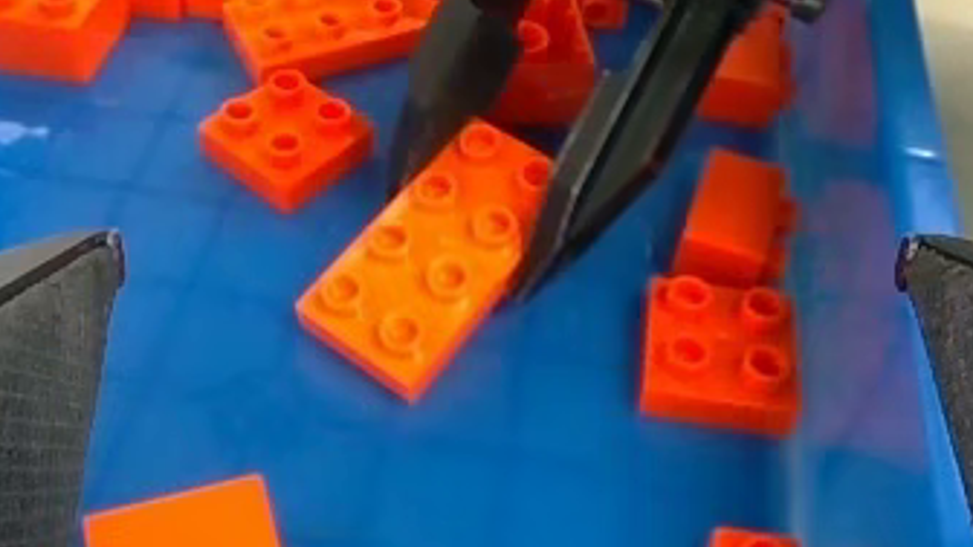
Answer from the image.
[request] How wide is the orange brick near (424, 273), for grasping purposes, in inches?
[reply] 1.3 inches
